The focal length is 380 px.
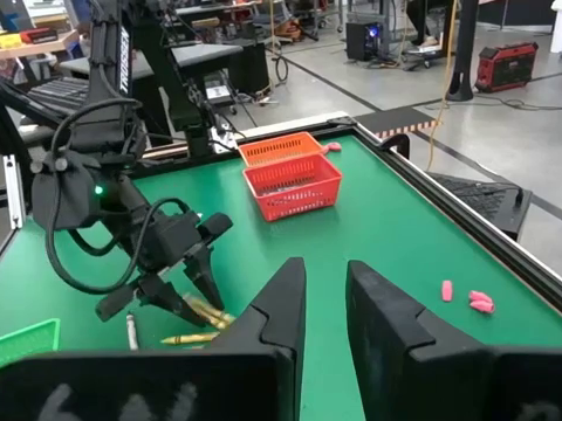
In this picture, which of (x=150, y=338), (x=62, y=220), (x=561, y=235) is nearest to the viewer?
(x=62, y=220)

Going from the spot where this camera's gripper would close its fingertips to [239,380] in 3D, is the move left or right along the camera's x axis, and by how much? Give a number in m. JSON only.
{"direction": "left", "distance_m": 0.017}

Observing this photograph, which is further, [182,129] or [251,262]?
[182,129]

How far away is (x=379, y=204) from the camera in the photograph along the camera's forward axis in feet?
2.104

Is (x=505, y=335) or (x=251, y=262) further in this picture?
(x=251, y=262)

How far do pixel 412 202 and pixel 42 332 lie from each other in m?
0.549

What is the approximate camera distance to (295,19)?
520.4 centimetres

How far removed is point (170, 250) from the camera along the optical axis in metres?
0.422

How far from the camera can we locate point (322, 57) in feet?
16.185

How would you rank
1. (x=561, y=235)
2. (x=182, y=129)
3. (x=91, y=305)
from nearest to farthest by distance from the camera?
(x=91, y=305) < (x=182, y=129) < (x=561, y=235)

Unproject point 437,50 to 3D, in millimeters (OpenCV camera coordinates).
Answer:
(1776, -1815, 4253)

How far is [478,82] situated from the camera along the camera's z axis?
3.451 meters

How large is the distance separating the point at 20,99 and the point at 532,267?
89.2cm

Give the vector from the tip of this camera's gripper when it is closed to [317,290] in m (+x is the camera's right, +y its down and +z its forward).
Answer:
(0.035, 0.085, 0.383)

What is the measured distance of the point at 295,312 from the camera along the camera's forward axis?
73 millimetres

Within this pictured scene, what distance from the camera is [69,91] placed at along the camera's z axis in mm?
1210

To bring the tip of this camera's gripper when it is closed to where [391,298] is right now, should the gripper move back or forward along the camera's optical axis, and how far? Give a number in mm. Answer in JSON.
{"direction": "back", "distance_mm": 31}

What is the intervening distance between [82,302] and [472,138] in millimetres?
2752

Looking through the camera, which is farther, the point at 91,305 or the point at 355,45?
the point at 355,45

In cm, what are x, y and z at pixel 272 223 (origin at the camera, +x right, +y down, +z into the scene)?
(-1.4, 2.2, 63.2)

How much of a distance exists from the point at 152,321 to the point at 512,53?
3861mm

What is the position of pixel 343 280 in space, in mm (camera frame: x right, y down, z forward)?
(84, 92, 503)

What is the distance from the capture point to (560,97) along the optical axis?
10.204ft

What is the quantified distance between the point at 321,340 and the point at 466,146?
2524mm

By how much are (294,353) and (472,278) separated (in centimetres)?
48.3

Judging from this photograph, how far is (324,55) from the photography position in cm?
503.5

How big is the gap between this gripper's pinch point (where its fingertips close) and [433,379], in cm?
5.8
